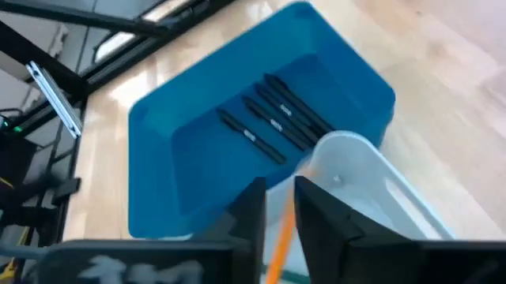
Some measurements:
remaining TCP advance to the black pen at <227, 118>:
22.2 centimeters
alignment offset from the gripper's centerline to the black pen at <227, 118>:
left by 4.5 centimeters, then down by 3.0 centimeters
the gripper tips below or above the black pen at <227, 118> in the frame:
below
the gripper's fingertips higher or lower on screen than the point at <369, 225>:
higher
